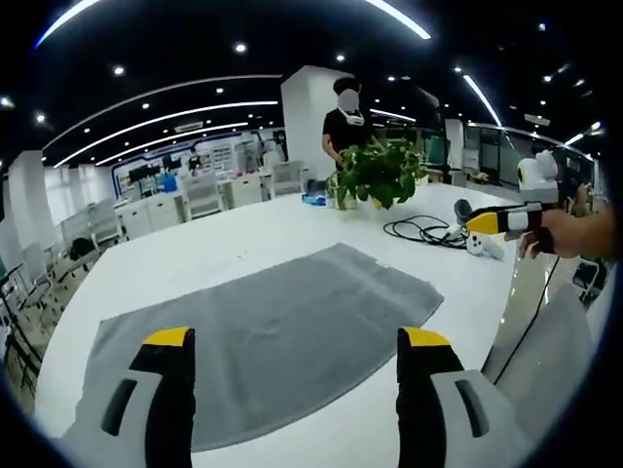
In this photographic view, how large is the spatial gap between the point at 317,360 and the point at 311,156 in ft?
12.104

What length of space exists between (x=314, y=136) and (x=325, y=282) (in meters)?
3.429

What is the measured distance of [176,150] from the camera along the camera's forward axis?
5192 millimetres

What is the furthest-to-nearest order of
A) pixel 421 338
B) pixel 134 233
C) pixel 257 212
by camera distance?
pixel 134 233, pixel 257 212, pixel 421 338

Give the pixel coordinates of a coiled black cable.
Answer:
(419, 230)

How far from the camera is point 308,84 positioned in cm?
297.0

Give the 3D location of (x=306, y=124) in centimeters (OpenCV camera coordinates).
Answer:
(1.6, -210.6, 342.3)

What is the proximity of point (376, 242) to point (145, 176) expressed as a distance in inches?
254.38

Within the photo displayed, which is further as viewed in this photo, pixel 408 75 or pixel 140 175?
pixel 140 175

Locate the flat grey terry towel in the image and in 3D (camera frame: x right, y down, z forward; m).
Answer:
(263, 336), at (-0.069, 0.163, 0.309)

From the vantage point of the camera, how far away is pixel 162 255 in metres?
0.626

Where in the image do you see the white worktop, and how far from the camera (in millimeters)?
(234, 244), 667 millimeters

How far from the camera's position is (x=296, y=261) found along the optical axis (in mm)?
529

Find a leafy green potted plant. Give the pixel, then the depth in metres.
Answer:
(375,174), 0.675 metres

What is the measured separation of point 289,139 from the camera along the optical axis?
4103 millimetres

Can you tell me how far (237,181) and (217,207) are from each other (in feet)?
1.436

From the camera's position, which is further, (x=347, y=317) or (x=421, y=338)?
(x=347, y=317)

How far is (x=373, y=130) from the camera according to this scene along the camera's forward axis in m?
1.676

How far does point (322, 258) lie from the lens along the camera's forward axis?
535 millimetres

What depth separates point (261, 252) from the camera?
0.597 metres

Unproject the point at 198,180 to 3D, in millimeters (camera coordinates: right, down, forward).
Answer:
(-1467, -781, 2481)
